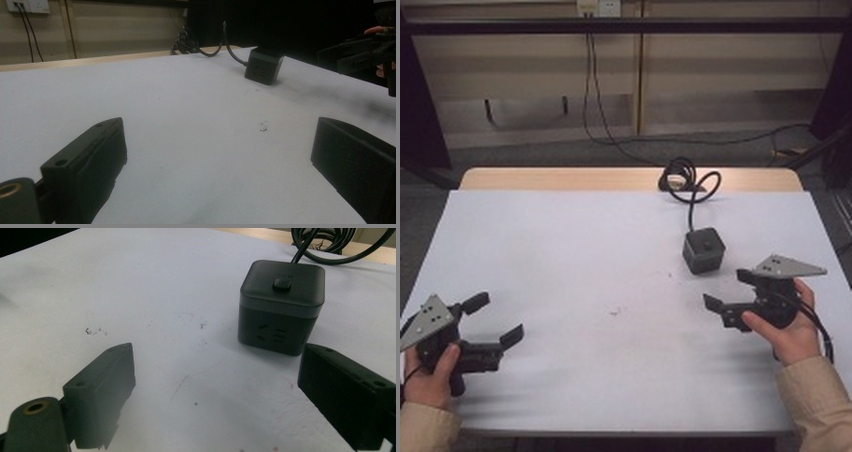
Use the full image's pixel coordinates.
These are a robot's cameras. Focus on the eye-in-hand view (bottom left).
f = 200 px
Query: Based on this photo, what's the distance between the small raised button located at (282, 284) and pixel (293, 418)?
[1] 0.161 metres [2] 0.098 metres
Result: [2]
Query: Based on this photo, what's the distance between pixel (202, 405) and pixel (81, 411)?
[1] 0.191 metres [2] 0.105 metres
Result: [2]
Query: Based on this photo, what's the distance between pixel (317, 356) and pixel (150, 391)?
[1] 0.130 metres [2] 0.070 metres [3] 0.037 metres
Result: [1]
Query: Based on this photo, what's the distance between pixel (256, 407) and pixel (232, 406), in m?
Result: 0.017 metres
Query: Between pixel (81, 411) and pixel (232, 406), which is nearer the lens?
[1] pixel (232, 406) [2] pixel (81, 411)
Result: [2]
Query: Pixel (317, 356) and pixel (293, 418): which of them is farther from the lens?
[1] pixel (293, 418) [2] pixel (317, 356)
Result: [1]
